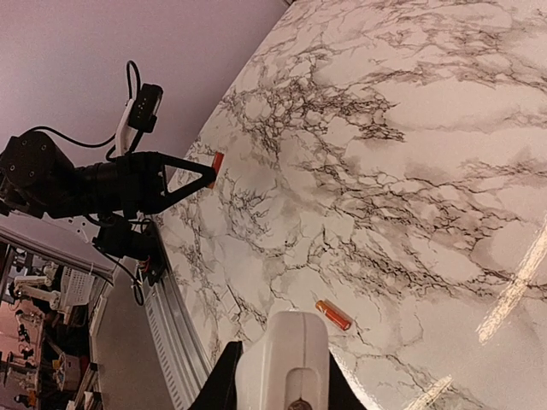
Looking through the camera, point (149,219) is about 74.3 cm away.
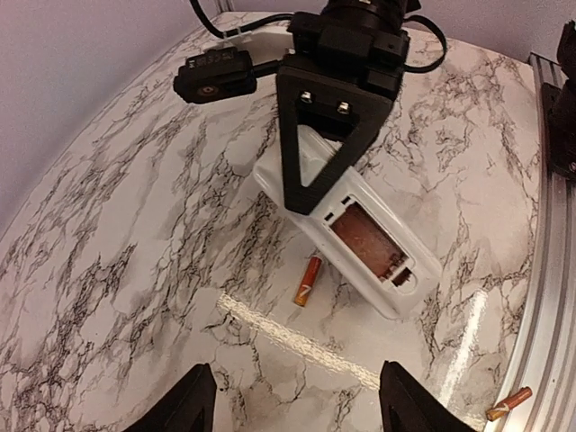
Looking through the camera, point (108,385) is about 23.3 cm away.
